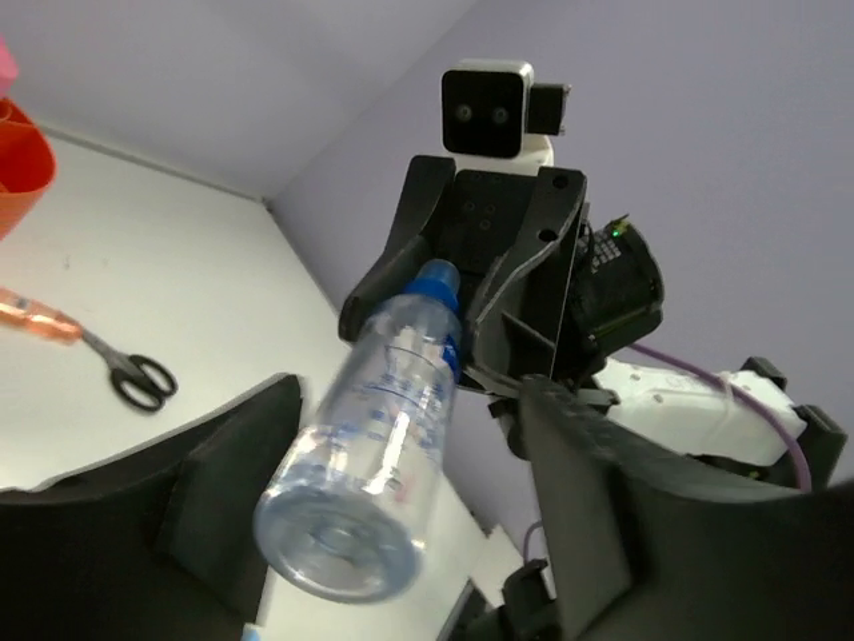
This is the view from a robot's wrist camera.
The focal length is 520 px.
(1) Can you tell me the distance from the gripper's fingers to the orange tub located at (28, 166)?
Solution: 42.6 cm
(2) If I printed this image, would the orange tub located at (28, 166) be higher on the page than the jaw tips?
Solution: yes
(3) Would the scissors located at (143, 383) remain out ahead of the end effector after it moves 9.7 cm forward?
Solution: yes
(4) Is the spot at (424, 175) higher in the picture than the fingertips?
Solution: yes
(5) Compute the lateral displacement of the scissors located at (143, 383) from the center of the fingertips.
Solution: left by 25.0 cm
